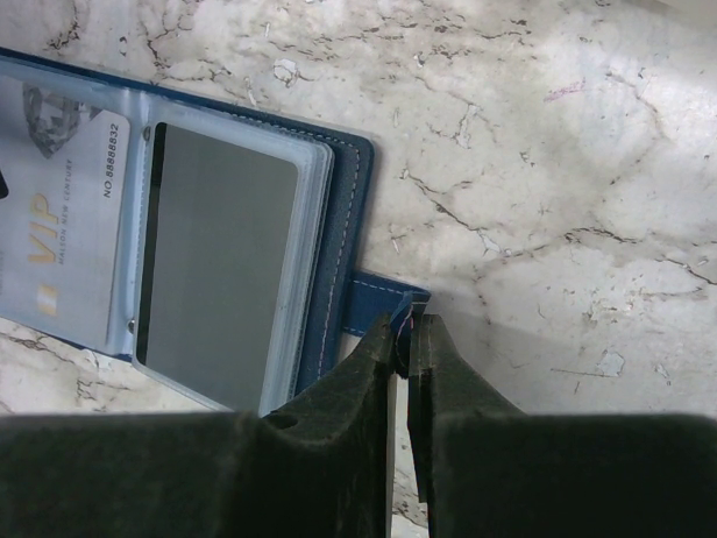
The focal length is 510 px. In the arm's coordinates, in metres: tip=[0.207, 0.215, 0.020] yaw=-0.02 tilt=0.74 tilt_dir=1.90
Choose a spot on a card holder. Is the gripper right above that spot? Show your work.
Card holder: at (186, 195)
Going straight down, the gripper lands at: (418, 315)
Offset right in the image ~ -0.071 m
Offset up in the image ~ 0.038 m
Image right, in the arm's axes = (cos(yaw), sin(yaw)) = (cos(-0.02), sin(-0.02)) = (1.000, -0.020)
Image up, in the arm's axes = (-sin(yaw), cos(yaw)) = (0.020, 1.000)
Move = offset right * image right + offset up * image up = -0.071 * (1.000, -0.020) + 0.038 * (0.020, 1.000) = (-0.070, 0.039) m
Target = tip + move = (0.207, 0.215) + (-0.070, 0.039) = (0.137, 0.254) m
Length of the move = sqrt((-0.070)**2 + 0.039**2) = 0.080 m
Lined up (within 0.02 m)? 0.080 >= 0.02, so no
